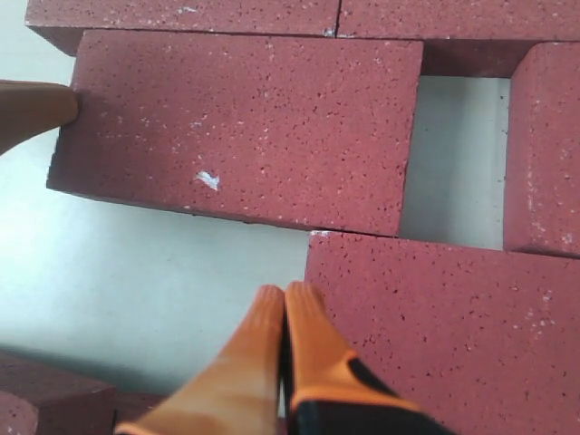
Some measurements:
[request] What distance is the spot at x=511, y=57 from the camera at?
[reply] That's 10.7 in.
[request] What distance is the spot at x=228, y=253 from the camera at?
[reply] That's 12.6 in.
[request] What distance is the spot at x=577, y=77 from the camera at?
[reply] That's 9.5 in.
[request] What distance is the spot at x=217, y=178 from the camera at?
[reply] That's 11.1 in.
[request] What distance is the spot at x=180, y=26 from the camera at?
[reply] That's 12.0 in.
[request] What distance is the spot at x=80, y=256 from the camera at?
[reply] That's 13.6 in.
